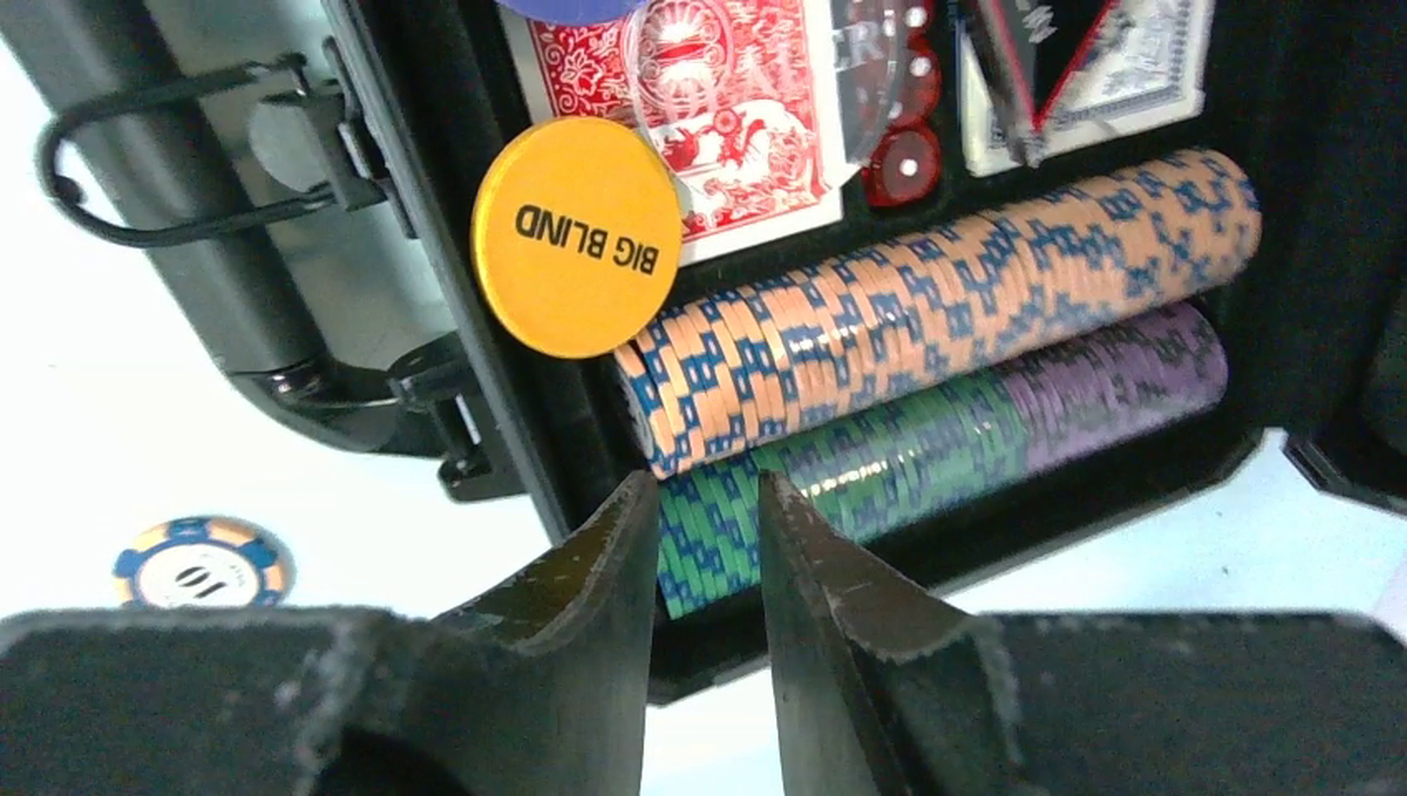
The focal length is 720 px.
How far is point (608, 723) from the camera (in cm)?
7.5
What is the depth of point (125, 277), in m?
0.16
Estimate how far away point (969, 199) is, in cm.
18.2
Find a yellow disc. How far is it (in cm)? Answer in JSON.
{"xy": [578, 231], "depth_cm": 14.1}
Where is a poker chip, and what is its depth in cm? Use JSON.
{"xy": [203, 563], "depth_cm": 19.4}
